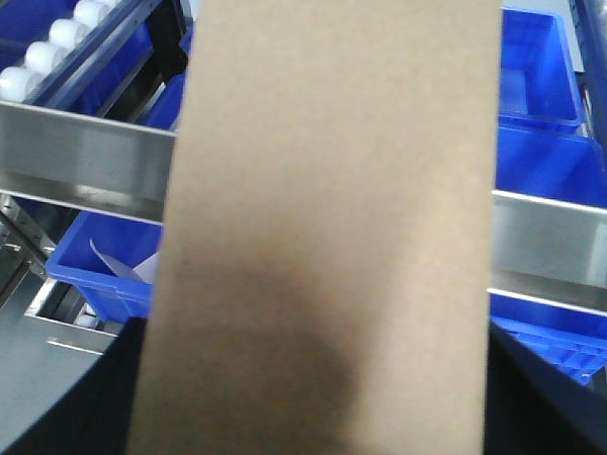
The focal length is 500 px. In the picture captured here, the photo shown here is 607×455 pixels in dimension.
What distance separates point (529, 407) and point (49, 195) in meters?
0.35

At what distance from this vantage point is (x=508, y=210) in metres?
0.30

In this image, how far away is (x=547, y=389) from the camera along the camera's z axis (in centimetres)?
8.0

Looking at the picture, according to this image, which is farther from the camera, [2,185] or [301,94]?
[2,185]

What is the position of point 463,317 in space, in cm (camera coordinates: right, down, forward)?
(2.6, 1.5, 8.2)

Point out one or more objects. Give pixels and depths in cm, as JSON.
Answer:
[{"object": "box", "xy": [324, 218], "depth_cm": 8.2}]

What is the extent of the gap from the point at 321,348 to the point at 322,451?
15 millimetres

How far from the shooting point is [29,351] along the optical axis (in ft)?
3.44

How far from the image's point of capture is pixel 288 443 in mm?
79

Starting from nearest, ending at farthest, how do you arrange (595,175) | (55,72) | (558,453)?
(558,453), (55,72), (595,175)

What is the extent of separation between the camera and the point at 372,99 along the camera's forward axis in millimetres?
85

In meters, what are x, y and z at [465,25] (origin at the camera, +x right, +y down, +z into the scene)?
(0.028, -0.035, 0.086)

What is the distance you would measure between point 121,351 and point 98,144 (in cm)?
25.6

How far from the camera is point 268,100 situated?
0.09 metres

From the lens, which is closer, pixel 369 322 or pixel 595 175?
pixel 369 322

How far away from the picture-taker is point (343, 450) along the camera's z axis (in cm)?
8.0

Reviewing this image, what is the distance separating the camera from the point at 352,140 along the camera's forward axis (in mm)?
84

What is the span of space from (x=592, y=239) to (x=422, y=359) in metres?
0.27
